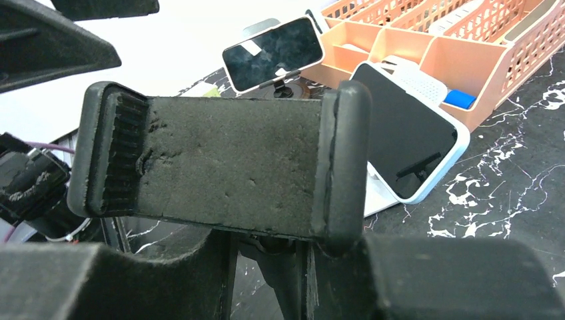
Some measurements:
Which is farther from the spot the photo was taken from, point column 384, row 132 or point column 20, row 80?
Point column 384, row 132
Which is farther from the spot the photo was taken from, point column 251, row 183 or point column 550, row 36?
Point column 550, row 36
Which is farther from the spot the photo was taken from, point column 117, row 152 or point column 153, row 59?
Point column 153, row 59
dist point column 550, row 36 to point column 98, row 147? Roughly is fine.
21 inches
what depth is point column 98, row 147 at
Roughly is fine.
3 inches
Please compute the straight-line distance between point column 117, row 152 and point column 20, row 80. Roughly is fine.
5 inches
